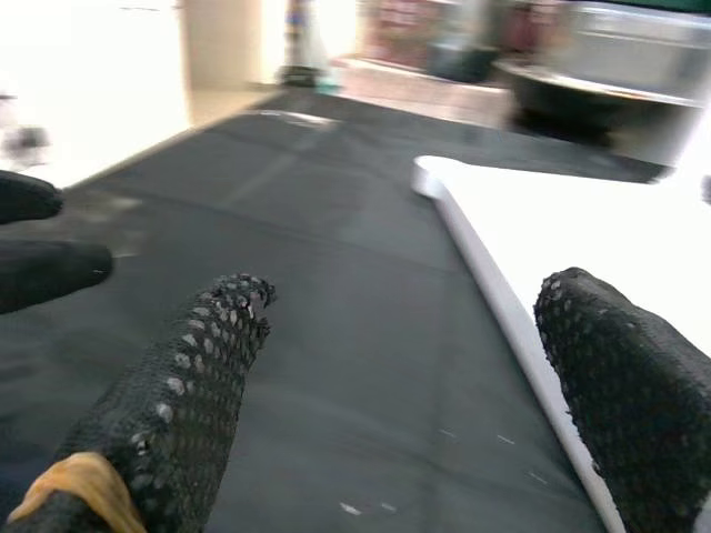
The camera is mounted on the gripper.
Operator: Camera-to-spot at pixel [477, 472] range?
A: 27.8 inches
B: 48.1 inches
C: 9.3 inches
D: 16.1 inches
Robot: C: 9.3 inches
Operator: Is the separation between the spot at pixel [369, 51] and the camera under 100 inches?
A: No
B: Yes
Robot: B: Yes
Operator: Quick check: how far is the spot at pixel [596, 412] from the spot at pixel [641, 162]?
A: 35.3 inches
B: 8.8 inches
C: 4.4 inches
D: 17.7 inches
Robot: A: 35.3 inches
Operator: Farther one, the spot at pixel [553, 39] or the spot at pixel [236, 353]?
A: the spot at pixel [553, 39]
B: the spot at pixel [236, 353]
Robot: A: the spot at pixel [553, 39]
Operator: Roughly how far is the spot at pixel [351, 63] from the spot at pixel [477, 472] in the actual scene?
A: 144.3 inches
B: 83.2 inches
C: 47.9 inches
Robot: C: 47.9 inches
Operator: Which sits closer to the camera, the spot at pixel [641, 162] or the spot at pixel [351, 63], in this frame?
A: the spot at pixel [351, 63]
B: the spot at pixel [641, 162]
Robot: B: the spot at pixel [641, 162]
